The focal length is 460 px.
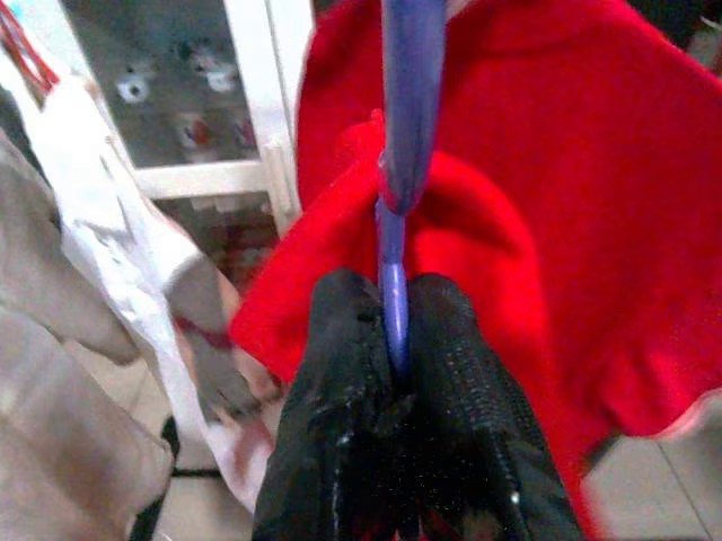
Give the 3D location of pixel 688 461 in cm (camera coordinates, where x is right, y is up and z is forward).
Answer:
(64.2, -38.9, 89.7)

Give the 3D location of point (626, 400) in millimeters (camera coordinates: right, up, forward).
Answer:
(173, -90, 298)

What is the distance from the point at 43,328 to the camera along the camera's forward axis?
0.431 meters

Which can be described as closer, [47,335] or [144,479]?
[47,335]

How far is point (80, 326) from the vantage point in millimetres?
490

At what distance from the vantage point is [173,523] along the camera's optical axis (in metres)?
0.845

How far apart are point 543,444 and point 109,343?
22.47 inches

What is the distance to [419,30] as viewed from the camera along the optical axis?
0.054 metres

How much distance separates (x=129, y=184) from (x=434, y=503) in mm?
245

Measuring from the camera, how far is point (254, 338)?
0.394 ft

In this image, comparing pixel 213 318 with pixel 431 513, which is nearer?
pixel 431 513

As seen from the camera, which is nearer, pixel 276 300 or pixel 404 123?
pixel 404 123

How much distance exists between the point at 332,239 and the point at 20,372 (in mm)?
398

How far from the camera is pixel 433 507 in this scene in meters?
0.064

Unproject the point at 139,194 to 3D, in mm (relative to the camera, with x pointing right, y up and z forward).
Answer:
(-123, 38, 252)

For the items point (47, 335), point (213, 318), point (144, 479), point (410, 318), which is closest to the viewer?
point (410, 318)

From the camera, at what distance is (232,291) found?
28.7 centimetres

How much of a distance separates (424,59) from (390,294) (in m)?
0.040

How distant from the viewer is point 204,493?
2.890 ft

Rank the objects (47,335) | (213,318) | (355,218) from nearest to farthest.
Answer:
(355,218) → (213,318) → (47,335)

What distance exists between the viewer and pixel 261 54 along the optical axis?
0.613m

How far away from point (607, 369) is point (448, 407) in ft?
0.956

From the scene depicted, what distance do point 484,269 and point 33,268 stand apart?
0.479 m
